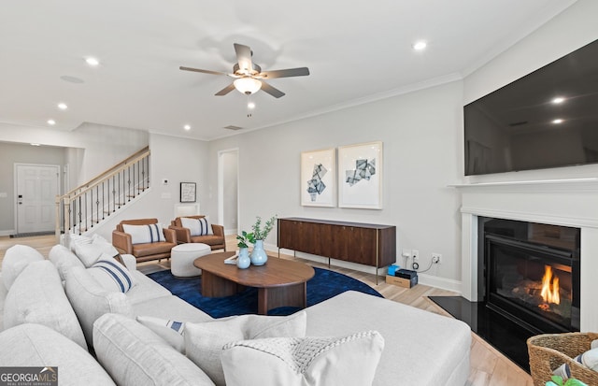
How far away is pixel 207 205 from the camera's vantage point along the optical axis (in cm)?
804

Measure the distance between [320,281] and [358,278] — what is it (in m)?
0.65

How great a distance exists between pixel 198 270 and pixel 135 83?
273 cm

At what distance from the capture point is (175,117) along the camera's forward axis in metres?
5.72

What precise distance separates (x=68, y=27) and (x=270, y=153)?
13.0ft

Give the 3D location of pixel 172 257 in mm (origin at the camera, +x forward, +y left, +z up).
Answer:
(4141, 1810, -922)

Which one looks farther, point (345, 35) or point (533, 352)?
point (345, 35)

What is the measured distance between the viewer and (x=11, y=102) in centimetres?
475

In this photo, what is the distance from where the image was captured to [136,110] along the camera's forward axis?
5.25 metres

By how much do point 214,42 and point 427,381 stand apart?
10.3 feet

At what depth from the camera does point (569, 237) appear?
90.0 inches

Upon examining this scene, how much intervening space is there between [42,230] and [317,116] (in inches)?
338

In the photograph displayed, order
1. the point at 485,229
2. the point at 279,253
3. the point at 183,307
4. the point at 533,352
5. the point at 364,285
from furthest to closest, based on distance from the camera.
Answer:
1. the point at 279,253
2. the point at 364,285
3. the point at 485,229
4. the point at 183,307
5. the point at 533,352

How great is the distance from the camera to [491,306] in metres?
3.13

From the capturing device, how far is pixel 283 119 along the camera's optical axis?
5.84 metres

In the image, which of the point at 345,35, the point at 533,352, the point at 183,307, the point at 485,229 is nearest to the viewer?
the point at 533,352

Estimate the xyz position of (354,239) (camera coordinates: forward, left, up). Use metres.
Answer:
(4.24, -0.81, -0.68)

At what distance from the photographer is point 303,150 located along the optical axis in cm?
558

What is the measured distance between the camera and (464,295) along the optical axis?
3.46 m

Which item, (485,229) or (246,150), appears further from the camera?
(246,150)

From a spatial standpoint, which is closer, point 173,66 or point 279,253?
point 173,66

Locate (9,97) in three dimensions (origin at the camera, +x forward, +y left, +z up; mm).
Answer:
(4531, 4524, 1491)

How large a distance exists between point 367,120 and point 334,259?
2.30 m
